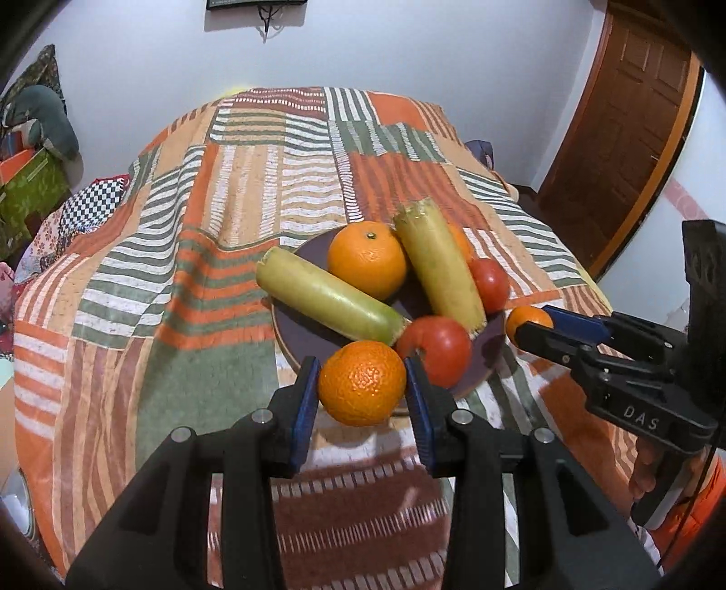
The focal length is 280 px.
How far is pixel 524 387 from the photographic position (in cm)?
18.8

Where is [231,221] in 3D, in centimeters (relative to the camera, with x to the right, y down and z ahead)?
(-14.8, -7.9, 28.0)

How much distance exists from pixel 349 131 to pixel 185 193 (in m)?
0.305

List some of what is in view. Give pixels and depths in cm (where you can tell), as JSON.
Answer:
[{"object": "brown door", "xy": [622, 136]}, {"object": "dark purple plate", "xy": [300, 331], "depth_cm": 19.6}]

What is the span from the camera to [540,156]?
1667mm

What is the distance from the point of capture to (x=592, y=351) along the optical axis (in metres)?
0.106

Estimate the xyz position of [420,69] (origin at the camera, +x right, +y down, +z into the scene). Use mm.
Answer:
(279, -1092, 1021)

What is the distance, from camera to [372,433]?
6.32 inches

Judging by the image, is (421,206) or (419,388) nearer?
(419,388)

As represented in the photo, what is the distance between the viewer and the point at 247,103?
374 millimetres

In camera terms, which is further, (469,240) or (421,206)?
(469,240)

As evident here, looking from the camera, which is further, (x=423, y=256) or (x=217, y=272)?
(x=217, y=272)

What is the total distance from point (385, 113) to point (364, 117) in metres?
0.065

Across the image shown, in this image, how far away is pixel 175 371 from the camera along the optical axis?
0.168m

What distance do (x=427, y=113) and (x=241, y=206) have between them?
0.505 m

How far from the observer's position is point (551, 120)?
4.602ft

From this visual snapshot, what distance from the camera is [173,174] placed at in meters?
0.311

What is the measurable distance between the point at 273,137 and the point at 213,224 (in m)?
0.203
